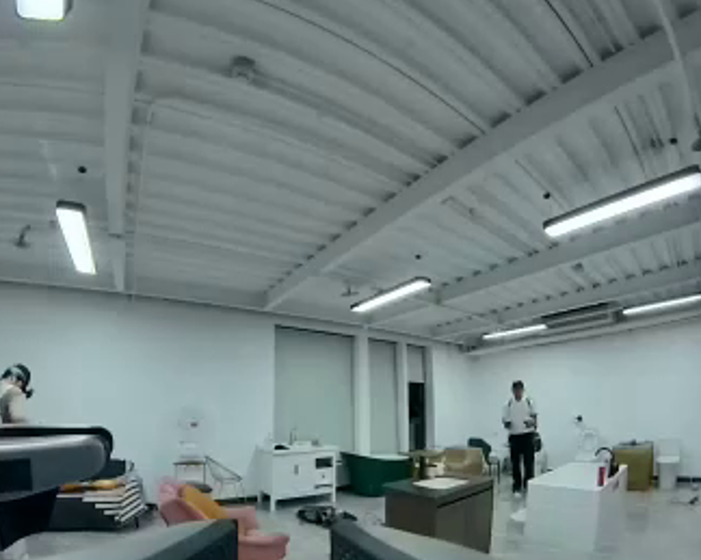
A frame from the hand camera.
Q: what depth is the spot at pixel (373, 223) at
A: Looks like 2.80m.
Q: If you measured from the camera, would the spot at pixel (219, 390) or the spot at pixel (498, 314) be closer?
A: Should be the spot at pixel (219, 390).
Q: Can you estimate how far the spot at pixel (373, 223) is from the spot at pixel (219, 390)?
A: Around 2.91m, point to point.
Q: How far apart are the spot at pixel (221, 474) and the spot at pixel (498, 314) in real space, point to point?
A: It's about 5.00m.
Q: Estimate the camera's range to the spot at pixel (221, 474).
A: 3.28m from the camera.
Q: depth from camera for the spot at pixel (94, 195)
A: Roughly 2.14m from the viewpoint.
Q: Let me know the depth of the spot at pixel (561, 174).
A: Approximately 2.37m.
